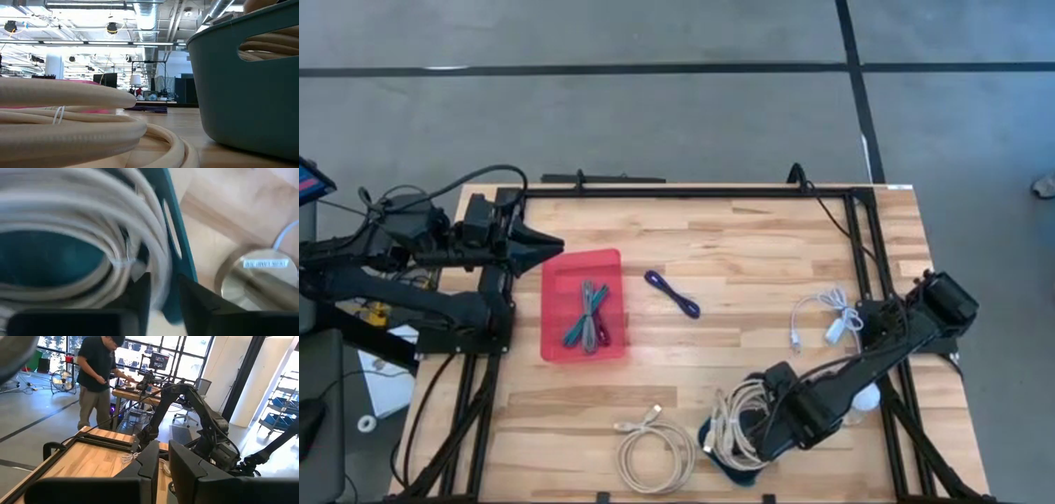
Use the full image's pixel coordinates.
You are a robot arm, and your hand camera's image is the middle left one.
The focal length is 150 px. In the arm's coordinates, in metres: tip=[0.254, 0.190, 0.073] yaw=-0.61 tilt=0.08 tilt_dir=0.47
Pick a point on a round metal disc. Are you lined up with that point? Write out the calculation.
Round metal disc: pixel (254, 273)
Going straight down, the gripper lands at: (162, 272)
Error right in the image ≈ 0.127 m
Error up in the image ≈ -0.031 m
Image right, in the arm's axes = (cos(yaw), sin(yaw)) = (cos(-0.61), sin(-0.61)) = (0.820, -0.573)
Image up, in the arm's axes = (-sin(yaw), cos(yaw)) = (0.573, 0.820)
Move = error right × image right + error up × image up = 0.127 × (0.820, -0.573) + (-0.031) × (0.573, 0.820) = (0.086, -0.098) m
Goal = tip + move = (0.254, 0.190) + (0.086, -0.098) = (0.340, 0.092) m
Length of the move = √(0.086² + (-0.098)²) = 0.130 m
Lined up (within 0.02 m)? 0.130 ≥ 0.02, so no
